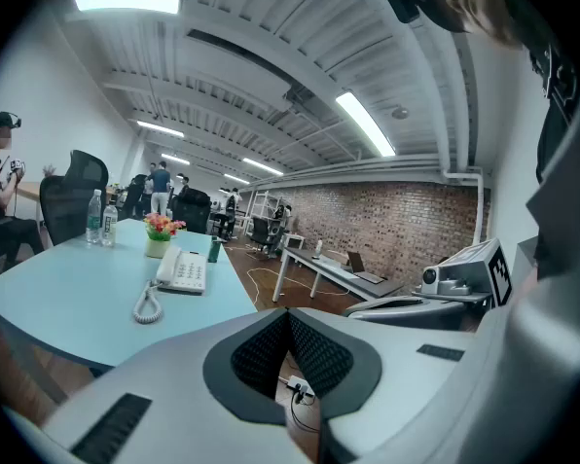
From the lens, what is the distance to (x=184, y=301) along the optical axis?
0.349m

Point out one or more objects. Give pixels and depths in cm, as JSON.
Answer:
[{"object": "telephone", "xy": [182, 271], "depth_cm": 42.7}]

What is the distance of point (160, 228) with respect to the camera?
1.572ft

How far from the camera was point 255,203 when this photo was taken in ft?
17.662

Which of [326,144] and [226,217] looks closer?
[326,144]

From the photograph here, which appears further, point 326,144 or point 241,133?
point 241,133

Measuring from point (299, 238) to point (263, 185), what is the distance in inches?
113.71

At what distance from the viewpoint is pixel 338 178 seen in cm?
329.5

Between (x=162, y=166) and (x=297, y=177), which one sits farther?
(x=297, y=177)

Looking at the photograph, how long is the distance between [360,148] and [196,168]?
5.237 metres

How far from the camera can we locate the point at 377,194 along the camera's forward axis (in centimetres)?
267.4

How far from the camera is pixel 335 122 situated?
2.047 m

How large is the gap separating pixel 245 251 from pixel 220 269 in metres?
3.105

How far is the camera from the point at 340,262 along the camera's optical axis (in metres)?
1.717

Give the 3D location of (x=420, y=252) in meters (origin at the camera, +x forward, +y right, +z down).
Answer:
(1.920, 2.143, 0.329)

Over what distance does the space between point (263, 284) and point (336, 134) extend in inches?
113.28

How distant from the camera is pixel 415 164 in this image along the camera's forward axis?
185.9 cm

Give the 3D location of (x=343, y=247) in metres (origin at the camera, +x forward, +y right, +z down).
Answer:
(3.085, 1.158, 0.339)
